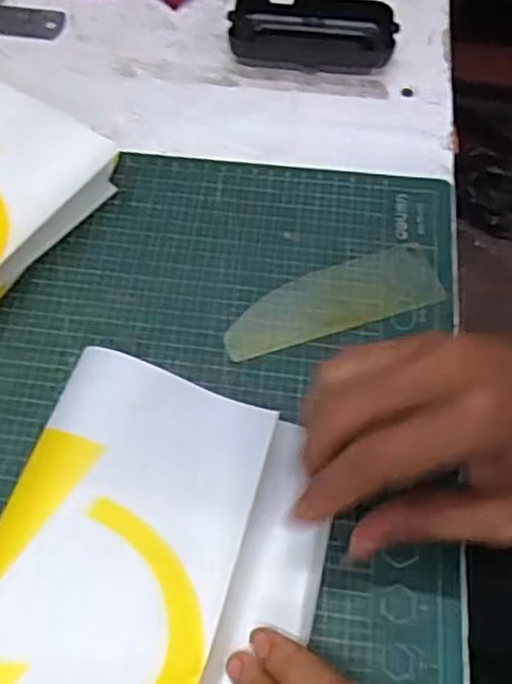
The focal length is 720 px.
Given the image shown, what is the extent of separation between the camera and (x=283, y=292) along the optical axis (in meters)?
0.406

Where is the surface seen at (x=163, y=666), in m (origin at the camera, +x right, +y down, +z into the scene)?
(-0.035, 0.124, 0.288)

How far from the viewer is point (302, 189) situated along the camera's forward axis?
43.7 centimetres

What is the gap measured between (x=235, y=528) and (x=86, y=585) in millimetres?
63

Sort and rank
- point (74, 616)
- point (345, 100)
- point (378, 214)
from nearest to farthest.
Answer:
1. point (74, 616)
2. point (378, 214)
3. point (345, 100)

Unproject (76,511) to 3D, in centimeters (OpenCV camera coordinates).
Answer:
(-7.2, 6.7, 29.4)

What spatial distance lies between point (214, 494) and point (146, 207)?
199mm

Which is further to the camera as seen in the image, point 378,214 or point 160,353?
point 378,214

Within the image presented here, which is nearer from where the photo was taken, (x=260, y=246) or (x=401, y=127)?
(x=260, y=246)

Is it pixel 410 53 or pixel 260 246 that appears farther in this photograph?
pixel 410 53

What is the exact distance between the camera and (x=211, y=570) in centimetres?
29.9

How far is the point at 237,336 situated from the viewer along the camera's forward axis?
1.288 feet

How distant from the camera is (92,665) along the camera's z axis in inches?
11.10

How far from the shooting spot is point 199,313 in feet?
1.318

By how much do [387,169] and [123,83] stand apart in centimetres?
19.4

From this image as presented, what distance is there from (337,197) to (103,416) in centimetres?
21.0

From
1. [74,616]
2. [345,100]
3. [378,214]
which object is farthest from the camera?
[345,100]

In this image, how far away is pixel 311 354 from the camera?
1.280ft

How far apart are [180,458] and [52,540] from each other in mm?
59

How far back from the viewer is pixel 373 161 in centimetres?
45.4

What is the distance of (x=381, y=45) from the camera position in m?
0.487

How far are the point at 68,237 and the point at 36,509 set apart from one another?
0.185 meters

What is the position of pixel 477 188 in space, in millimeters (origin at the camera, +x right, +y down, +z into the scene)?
(404, -280, 1295)
